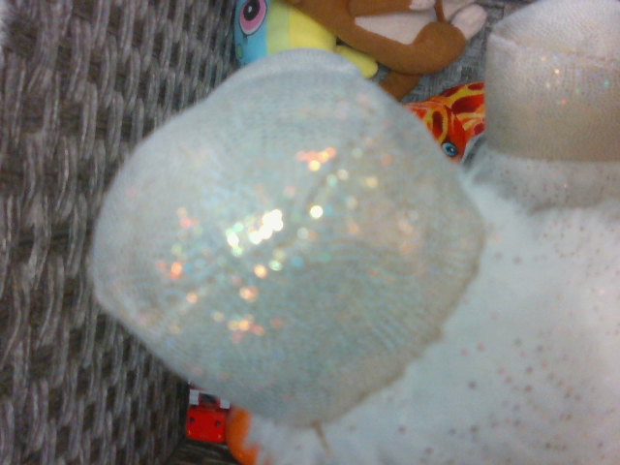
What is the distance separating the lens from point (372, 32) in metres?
0.526

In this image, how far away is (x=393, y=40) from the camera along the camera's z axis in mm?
525

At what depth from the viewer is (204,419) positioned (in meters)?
0.623

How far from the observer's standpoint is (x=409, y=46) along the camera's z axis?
1.720 feet

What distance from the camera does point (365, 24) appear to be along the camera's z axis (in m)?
0.523
